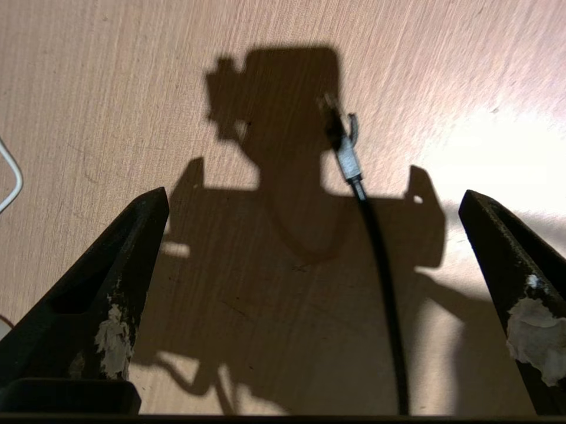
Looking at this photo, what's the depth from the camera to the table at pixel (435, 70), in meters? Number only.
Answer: 0.168
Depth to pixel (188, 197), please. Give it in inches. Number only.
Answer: 8.3
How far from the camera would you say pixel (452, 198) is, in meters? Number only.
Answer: 0.177
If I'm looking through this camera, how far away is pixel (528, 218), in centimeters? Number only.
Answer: 17.1
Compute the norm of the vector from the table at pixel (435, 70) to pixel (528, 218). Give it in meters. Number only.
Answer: 0.078
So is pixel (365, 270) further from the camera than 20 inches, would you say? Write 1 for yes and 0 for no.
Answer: 0
